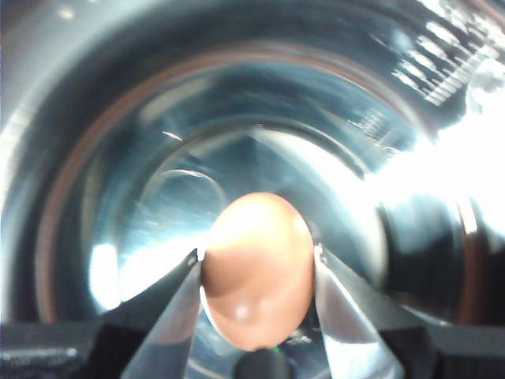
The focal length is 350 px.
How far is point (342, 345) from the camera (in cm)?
10.6
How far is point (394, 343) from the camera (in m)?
0.077
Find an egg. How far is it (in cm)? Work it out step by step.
Pixel: (258, 260)
Opposite edges: (202, 271), (313, 271)
Span in the image = 313 − 202 = 111 px
Physical span ≈ 3.9 cm
Distance from the camera = focal length × physical span / span in the image = 350 × 3.9 / 111 = 12.3 cm
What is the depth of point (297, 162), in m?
0.170
